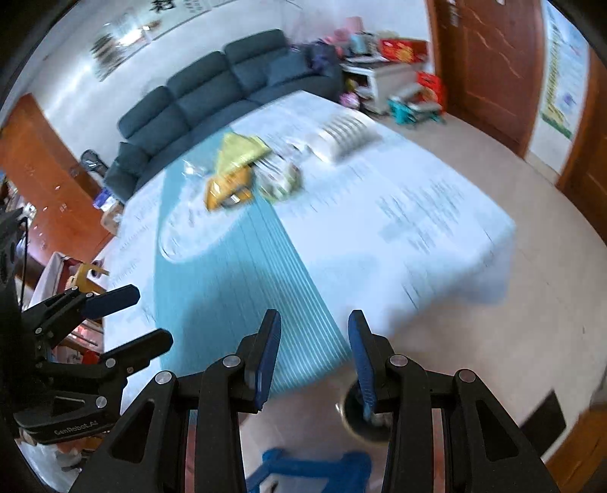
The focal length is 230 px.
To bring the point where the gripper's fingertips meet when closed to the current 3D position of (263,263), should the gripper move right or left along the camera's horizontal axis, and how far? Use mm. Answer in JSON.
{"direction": "left", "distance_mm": 58}

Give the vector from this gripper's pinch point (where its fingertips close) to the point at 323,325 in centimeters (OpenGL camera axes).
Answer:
(1.2, -2.7, -9.8)

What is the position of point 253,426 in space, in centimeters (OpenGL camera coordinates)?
(-23.9, -70.5, -79.6)

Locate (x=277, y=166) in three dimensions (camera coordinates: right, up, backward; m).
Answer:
(-0.056, 0.165, -0.379)

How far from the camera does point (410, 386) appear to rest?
6.7cm

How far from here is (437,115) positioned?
1485mm

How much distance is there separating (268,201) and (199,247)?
0.425 feet

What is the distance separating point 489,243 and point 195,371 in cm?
38.4

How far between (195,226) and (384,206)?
30.6 centimetres

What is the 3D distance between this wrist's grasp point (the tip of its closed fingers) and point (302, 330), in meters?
0.11

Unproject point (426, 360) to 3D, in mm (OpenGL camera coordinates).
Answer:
(461, -390, -780)

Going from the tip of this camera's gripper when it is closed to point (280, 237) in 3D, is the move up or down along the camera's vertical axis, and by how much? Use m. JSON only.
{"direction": "up", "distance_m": 0.068}

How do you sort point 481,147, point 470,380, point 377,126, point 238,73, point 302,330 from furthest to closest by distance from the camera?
point 238,73 > point 481,147 > point 377,126 > point 302,330 > point 470,380

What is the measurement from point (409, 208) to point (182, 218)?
39.2cm

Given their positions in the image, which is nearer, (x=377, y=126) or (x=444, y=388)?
(x=444, y=388)

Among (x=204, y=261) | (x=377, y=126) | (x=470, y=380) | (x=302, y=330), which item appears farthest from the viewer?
(x=377, y=126)

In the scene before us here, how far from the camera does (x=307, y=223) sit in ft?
0.98

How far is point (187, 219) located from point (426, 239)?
0.39 metres

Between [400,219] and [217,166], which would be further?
[217,166]

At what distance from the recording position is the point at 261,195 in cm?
35.2

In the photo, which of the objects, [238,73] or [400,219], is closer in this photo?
[400,219]

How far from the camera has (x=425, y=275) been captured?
22.3cm

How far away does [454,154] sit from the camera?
1.24 metres

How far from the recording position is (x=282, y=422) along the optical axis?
783 millimetres

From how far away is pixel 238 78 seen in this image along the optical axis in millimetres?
1528

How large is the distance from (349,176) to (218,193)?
0.21 meters

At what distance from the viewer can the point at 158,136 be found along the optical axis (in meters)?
1.51
